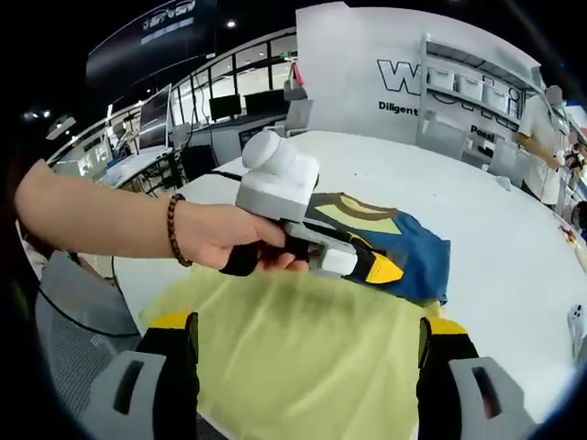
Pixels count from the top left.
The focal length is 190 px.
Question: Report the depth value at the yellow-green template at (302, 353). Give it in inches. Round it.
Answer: It's 7 inches away.

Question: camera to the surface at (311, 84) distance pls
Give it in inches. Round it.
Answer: Roughly 87 inches from the viewpoint.

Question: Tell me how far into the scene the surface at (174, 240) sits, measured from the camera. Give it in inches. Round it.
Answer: Roughly 5 inches.

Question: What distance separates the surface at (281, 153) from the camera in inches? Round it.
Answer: About 6 inches from the camera.

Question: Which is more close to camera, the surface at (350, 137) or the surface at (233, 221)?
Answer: Closer: the surface at (233, 221)

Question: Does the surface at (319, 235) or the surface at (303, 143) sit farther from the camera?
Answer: The surface at (303, 143).

